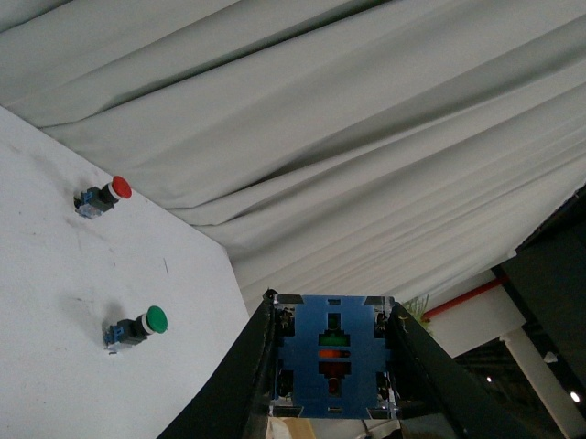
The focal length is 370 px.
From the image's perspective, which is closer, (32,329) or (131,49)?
(32,329)

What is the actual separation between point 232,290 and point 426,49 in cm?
70.1

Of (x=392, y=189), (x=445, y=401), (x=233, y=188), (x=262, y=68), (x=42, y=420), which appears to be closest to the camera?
(x=445, y=401)

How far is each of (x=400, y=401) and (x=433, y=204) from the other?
3.870 ft

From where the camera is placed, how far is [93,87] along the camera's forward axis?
48.9cm

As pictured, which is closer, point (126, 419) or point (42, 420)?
point (42, 420)

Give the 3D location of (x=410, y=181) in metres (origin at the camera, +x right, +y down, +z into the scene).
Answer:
(0.329, -0.121, 1.026)

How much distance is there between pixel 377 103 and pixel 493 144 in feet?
1.590

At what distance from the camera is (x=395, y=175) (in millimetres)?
1000

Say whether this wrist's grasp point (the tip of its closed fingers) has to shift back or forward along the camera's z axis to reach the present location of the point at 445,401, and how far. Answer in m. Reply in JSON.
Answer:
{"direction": "back", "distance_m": 0.035}

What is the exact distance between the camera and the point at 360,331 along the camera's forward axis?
9.2cm

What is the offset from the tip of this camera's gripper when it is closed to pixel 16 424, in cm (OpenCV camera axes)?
(-25.9, 16.0, 22.6)

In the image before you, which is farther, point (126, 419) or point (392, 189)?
point (392, 189)

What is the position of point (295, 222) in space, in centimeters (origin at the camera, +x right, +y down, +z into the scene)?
(0.4, -0.5, 102.5)

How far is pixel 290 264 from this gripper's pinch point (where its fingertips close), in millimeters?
1060

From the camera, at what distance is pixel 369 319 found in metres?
0.093

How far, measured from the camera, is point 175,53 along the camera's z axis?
47.8cm

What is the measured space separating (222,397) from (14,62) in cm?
53.9

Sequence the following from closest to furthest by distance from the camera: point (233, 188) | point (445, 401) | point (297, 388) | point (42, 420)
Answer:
point (445, 401) → point (297, 388) → point (42, 420) → point (233, 188)

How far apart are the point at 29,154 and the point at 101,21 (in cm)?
22.0

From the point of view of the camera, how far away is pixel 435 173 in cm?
100.6

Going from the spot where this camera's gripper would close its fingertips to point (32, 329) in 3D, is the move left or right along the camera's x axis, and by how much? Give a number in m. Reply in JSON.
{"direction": "left", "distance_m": 0.286}

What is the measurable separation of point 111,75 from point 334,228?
2.380 feet

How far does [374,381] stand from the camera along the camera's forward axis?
8.9cm

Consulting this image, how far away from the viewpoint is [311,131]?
722 millimetres

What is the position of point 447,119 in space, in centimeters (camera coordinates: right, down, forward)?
(34.0, -23.4, 80.6)

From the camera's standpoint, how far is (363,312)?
9.3cm
